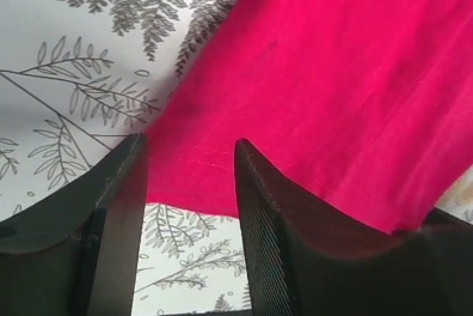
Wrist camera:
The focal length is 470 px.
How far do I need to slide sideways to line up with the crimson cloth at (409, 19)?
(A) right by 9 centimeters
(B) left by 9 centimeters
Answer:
A
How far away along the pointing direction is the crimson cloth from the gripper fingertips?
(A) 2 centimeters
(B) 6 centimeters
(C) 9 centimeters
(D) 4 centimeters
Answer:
B
